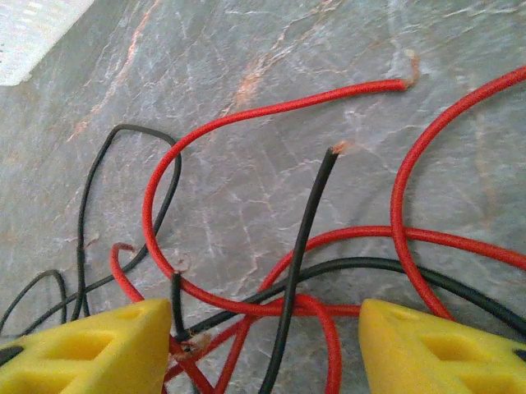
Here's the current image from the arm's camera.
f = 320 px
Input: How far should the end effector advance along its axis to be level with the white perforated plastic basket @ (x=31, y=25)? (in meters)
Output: 0.205
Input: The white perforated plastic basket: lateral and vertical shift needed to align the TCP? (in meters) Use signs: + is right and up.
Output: (-0.178, 0.082)
